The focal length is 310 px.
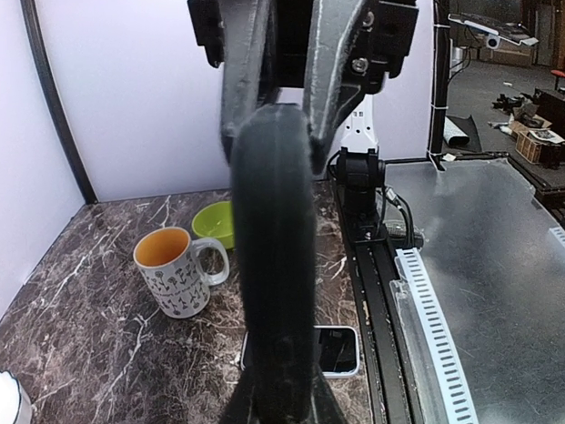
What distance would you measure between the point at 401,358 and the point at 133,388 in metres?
0.363

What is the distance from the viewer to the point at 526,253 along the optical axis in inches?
18.00

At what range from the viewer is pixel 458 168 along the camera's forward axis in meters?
0.727

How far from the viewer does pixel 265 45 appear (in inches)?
3.44

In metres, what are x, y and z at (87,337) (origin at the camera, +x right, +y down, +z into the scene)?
(-0.323, 0.209, 0.421)

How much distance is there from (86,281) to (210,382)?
1.165ft

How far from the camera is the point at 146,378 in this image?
1.190 feet

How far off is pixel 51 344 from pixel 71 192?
52.4 cm

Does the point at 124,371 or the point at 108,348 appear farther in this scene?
the point at 108,348

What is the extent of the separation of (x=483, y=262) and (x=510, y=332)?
0.148 m

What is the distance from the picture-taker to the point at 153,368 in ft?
1.240

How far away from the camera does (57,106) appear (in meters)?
0.687

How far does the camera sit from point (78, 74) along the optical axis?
25.77 inches

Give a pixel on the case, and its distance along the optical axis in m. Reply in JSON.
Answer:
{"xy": [274, 228], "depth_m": 0.042}

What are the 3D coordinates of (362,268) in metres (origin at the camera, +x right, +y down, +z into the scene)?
(0.131, 0.093, 0.496)

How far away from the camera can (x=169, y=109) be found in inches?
28.37

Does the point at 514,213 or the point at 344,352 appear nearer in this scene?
the point at 344,352

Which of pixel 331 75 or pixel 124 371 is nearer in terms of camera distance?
pixel 331 75
